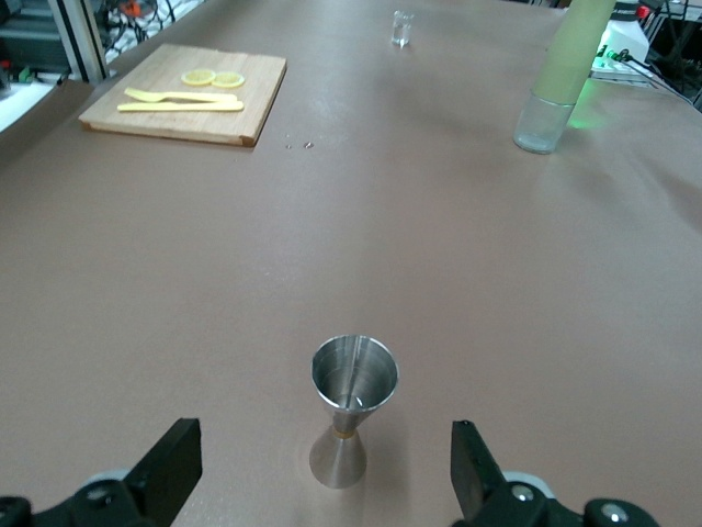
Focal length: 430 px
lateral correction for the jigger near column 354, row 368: Right
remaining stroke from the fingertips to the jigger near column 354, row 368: 8.7 centimetres
